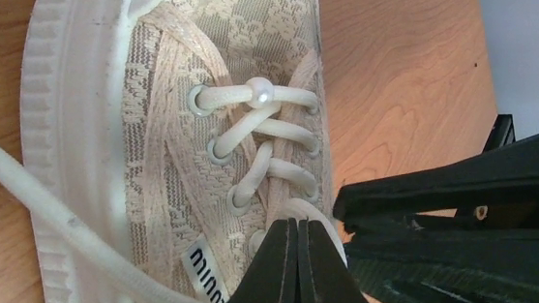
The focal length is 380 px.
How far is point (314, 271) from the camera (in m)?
0.07
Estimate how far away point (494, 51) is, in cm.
61.1
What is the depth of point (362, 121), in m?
0.27
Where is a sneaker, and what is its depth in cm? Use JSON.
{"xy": [175, 137], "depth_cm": 9.9}
